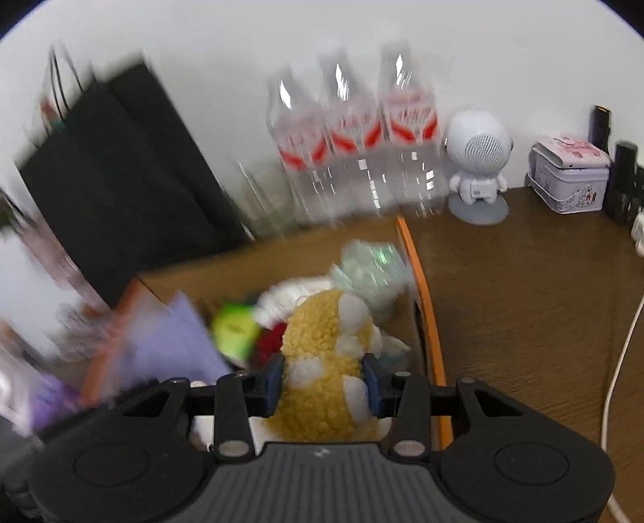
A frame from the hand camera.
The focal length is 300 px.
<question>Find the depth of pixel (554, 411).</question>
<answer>Roughly 17.1 centimetres</answer>
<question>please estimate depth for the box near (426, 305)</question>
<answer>Roughly 19.4 centimetres</answer>
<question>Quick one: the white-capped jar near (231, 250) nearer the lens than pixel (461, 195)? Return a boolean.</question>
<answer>Not in view</answer>
